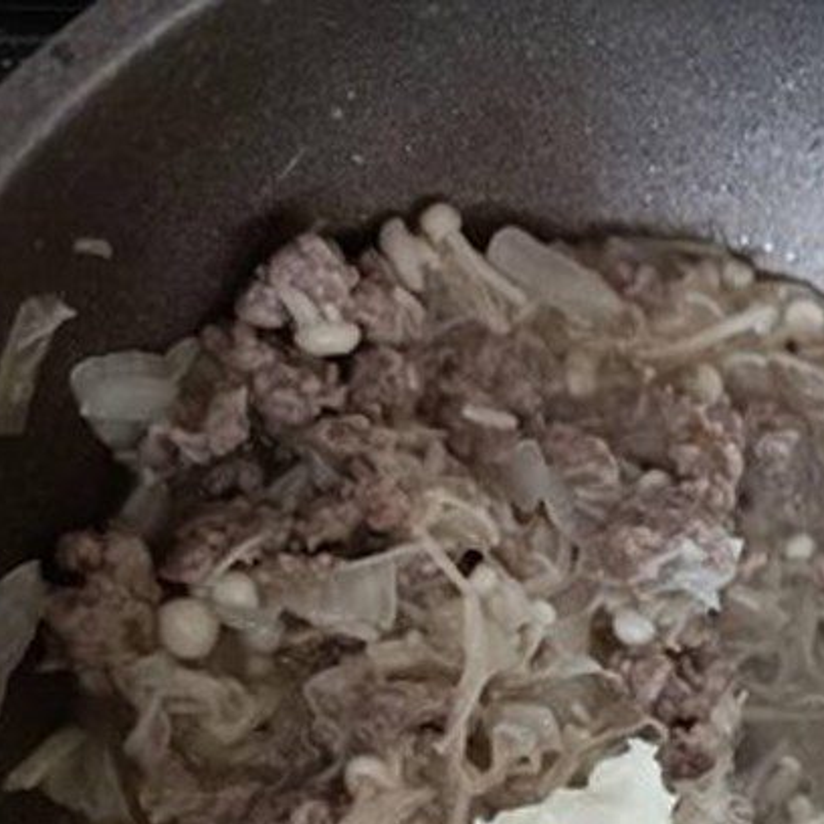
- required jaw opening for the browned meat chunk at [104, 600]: 17 millimetres
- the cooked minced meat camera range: 559 millimetres
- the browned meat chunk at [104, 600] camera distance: 540 millimetres
